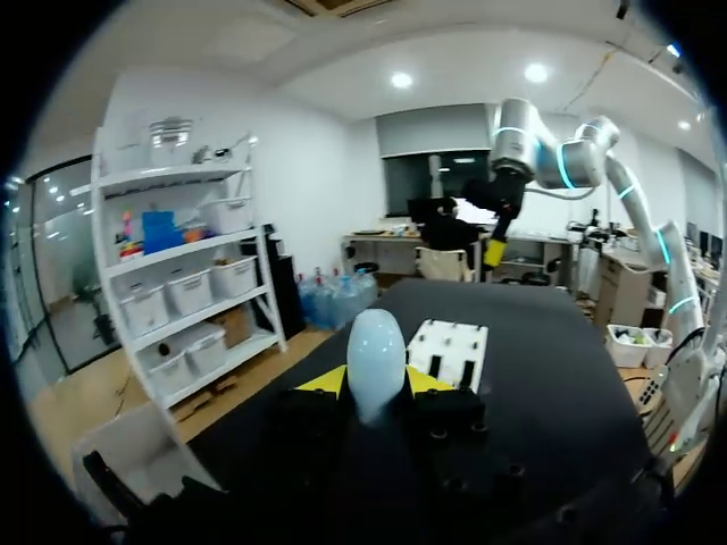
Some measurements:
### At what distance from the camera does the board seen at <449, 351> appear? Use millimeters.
~456 mm.

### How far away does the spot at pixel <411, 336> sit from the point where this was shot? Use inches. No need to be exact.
~21 in.

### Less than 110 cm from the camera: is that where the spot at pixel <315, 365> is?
Yes.

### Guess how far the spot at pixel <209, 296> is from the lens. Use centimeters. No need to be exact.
~123 cm.

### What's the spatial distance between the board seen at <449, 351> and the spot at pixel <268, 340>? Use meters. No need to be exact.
~1.61 m.

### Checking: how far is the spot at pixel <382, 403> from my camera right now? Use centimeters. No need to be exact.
~8 cm.

